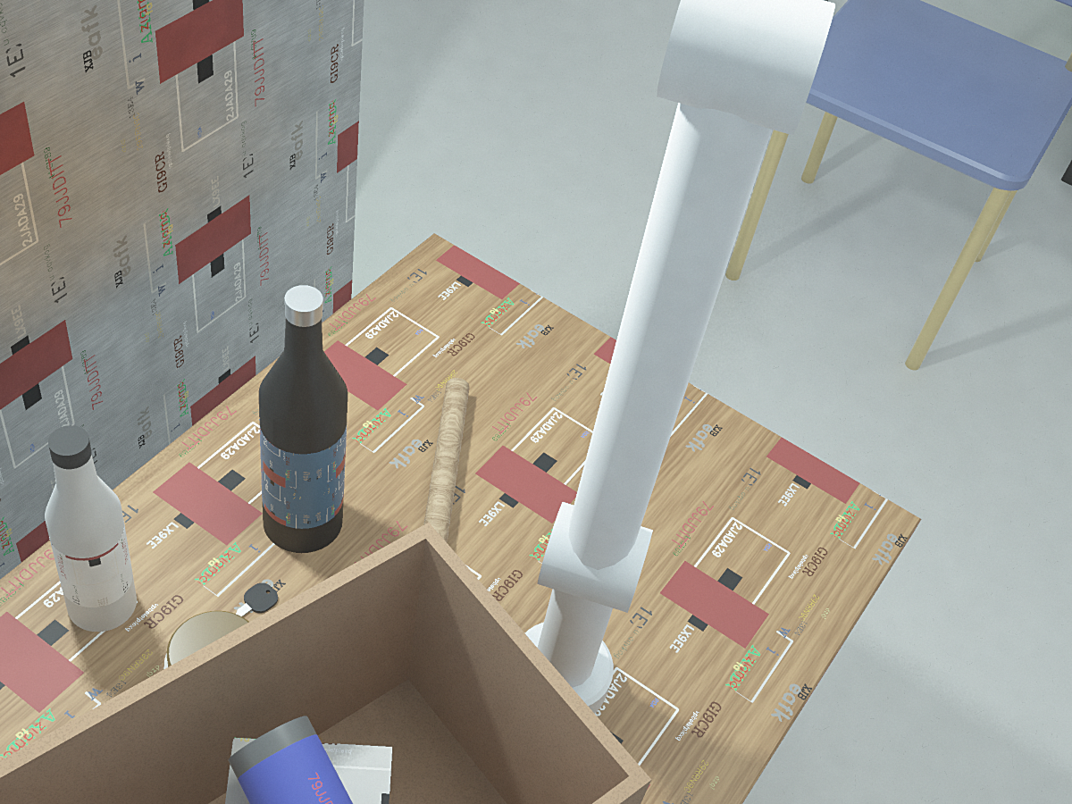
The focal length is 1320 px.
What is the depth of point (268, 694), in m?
1.013
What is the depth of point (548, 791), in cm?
102.6
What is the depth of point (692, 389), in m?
1.456
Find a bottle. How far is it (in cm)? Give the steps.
Location: (303, 433)
Edge pixels: (259, 418), (346, 418)
Span in the image = 346 - 259 = 87 px
Actual span ≈ 7.3 cm
Depth = focal length × actual span / span in the image = 1320 × 7.3 / 87 = 110.8 cm
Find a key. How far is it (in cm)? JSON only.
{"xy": [258, 599], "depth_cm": 120.4}
